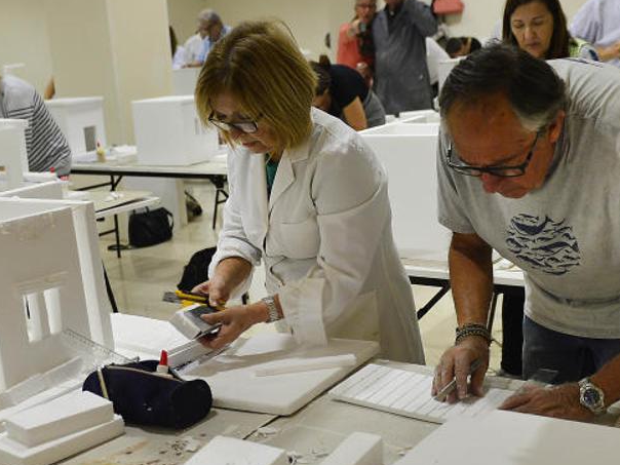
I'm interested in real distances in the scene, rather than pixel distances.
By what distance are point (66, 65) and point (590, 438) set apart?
6.70 meters

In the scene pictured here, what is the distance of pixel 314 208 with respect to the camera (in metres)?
2.11

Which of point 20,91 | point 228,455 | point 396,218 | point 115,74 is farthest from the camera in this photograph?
point 115,74

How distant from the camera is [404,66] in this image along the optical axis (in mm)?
7279

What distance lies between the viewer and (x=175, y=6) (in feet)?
47.3

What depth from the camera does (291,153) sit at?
209 cm

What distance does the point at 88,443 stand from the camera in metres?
1.60

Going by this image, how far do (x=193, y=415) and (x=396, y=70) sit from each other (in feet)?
19.3

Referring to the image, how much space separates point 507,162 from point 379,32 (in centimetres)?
596

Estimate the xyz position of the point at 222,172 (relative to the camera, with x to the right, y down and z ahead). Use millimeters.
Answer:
(-473, -321, 5206)

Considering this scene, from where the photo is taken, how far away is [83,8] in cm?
719

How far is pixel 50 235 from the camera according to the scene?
1.86 m

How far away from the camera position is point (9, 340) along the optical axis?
179cm

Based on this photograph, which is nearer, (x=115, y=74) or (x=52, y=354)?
(x=52, y=354)

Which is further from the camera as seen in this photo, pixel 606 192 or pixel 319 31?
pixel 319 31

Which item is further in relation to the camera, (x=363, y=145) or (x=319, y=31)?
(x=319, y=31)

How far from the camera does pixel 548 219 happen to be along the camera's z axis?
1.68 m

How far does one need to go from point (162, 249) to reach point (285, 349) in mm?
4681

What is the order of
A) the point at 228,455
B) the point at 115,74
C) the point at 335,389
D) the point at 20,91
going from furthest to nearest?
the point at 115,74 → the point at 20,91 → the point at 335,389 → the point at 228,455

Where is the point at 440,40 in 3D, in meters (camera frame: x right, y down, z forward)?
(1.17, -1.71, 8.62)

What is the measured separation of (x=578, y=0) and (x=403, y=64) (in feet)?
13.5

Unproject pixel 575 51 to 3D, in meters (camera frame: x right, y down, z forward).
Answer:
(1.05, -0.71, 3.83)

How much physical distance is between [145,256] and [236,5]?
350 inches
